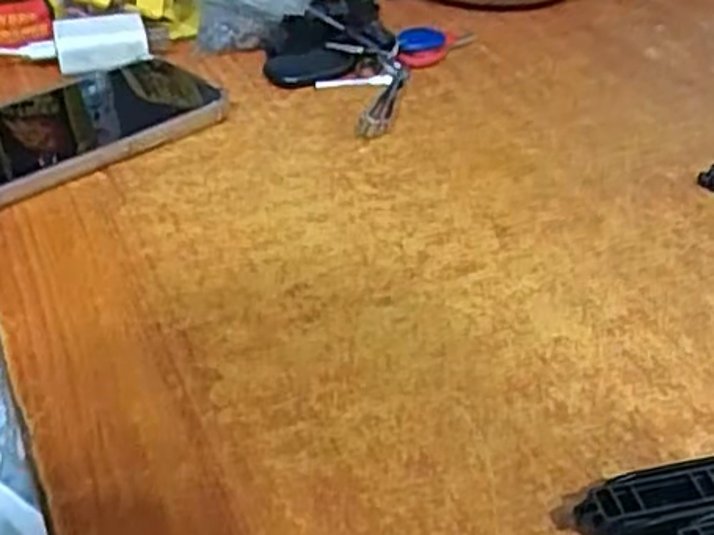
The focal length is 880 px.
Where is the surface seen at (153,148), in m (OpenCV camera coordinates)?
(-0.107, -0.062, 0.468)

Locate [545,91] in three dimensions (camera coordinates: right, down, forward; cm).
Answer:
(11.2, -10.5, 52.1)

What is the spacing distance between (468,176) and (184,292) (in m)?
0.161

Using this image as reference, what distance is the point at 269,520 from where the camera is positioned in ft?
0.937

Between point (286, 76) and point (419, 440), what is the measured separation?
0.289 m

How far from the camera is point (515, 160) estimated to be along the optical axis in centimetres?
46.5

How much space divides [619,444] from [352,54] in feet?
1.059

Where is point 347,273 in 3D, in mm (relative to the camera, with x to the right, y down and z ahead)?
(-4, 3, 390)

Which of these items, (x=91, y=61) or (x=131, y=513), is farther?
(x=91, y=61)

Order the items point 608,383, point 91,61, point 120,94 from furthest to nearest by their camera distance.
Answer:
1. point 120,94
2. point 91,61
3. point 608,383

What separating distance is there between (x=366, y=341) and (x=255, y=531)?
96 millimetres

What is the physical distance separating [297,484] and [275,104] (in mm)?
277

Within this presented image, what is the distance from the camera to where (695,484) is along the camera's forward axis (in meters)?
0.272

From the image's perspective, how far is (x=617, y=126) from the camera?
494 millimetres

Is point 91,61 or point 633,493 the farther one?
point 91,61

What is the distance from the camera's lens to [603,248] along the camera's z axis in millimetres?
403

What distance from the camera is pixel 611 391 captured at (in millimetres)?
331

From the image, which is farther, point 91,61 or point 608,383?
point 91,61

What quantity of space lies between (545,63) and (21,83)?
1.082ft

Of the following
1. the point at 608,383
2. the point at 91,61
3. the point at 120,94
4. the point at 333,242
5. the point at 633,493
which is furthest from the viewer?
the point at 120,94

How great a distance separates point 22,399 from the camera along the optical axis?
326mm

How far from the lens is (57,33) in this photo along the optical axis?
536 mm

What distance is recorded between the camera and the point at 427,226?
1.372 feet
